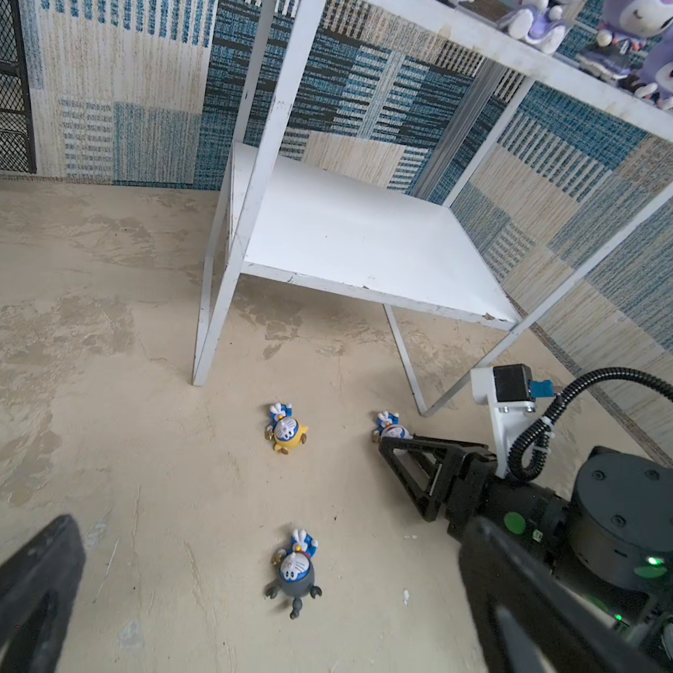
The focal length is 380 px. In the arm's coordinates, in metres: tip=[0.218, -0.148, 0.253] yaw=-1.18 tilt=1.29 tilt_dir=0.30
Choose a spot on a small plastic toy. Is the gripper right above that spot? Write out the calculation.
Small plastic toy: pixel (284, 431)
Going straight down, the gripper lands at: (168, 671)
Gap right in the picture ≈ 0.074 m
Gap up in the picture ≈ 0.167 m
Picture right, in the arm's axes = (cos(yaw), sin(yaw)) = (cos(-1.18), sin(-1.18)) = (0.381, -0.925)
Picture up, in the arm's axes = (-sin(yaw), cos(yaw)) = (0.925, 0.381)
Move = gap right × picture right + gap up × picture up = 0.074 × (0.381, -0.925) + 0.167 × (0.925, 0.381) = (0.183, -0.005) m
New position = tip + move = (0.218, -0.148) + (0.183, -0.005) = (0.401, -0.153) m
Distance to move = √(0.183² + (-0.005)²) = 0.183 m
Lined up (within 0.02 m)? 0.183 ≥ 0.02, so no
